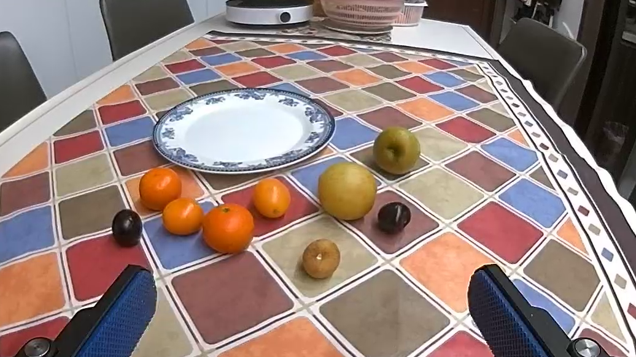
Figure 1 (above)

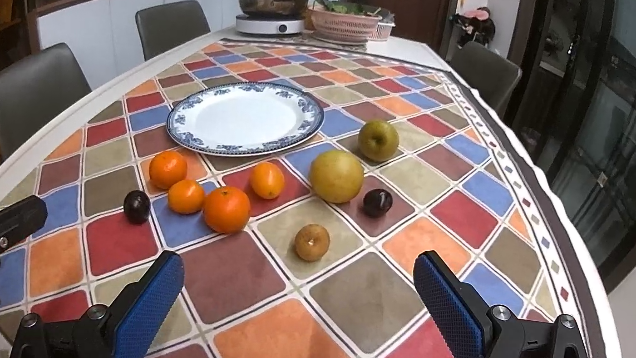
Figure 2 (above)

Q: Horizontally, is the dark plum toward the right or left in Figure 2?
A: Left.
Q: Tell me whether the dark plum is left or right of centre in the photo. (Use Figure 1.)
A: Left.
